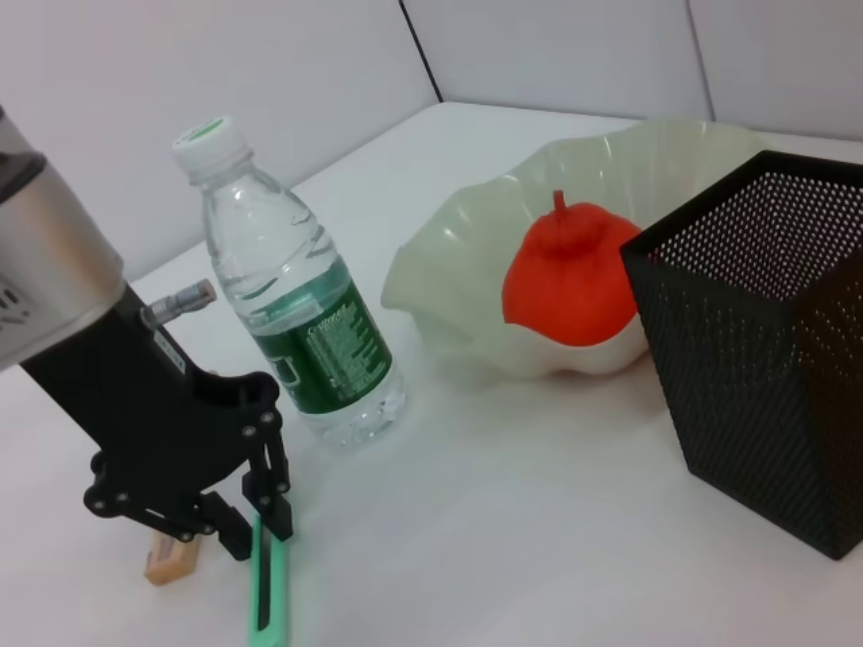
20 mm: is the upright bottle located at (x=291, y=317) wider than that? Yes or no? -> yes
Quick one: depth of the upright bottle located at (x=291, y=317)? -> 393 mm
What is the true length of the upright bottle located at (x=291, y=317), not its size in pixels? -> 179 mm
